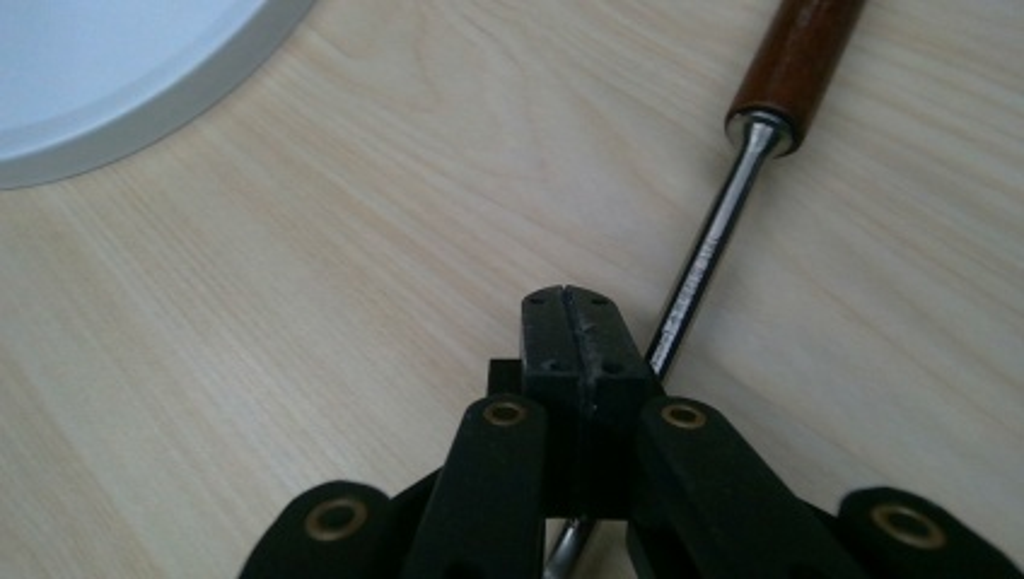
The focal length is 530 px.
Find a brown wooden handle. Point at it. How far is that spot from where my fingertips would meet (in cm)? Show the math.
Where the fingertips would meet: pixel (552, 319), depth ≈ 11.2 cm
Brown wooden handle: pixel (795, 63), depth ≈ 11.5 cm
Ahead = object depth − fingertip depth = 11.5 − 11.2 = 0.3 cm
Right of the fingertips ≈ 5.4 cm
Down from the fingertips ≈ -5.7 cm
Straight-line distance = √(ahead² + right² + down²) = √(0.3² + 5.4² + (-5.7)²) = 7.9 cm
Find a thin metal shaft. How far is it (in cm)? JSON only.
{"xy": [766, 136], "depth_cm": 11.6}
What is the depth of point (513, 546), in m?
0.05
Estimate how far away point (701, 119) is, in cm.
13.2
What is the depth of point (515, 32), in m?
0.15
